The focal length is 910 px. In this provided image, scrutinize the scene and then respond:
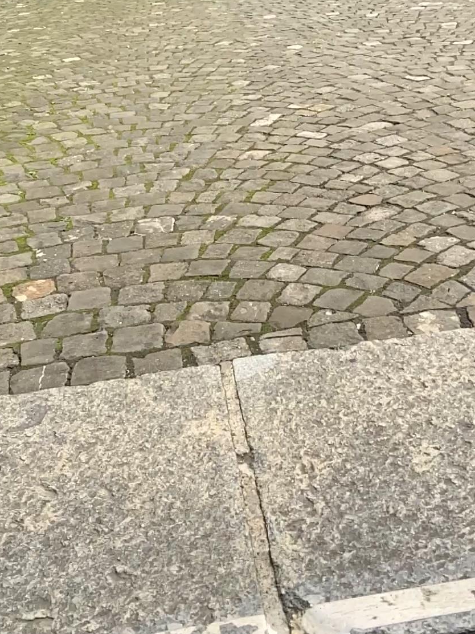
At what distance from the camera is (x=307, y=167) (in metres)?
2.65

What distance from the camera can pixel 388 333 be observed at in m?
1.71

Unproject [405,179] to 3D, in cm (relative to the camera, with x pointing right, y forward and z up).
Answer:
(46, 247, 38)

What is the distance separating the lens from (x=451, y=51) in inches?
153

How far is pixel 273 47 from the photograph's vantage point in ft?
14.5

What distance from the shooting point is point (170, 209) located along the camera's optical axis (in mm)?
2446

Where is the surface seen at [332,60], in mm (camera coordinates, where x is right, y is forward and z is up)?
(421, 3935, 1139)

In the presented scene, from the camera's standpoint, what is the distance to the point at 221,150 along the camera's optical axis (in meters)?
2.90

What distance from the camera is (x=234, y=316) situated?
1.84 meters

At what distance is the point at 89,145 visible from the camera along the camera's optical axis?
3.10 m

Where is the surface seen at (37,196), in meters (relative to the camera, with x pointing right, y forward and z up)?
(-0.58, 2.65, 0.35)

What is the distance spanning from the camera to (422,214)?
7.34 ft

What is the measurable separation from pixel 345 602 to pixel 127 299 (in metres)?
0.98
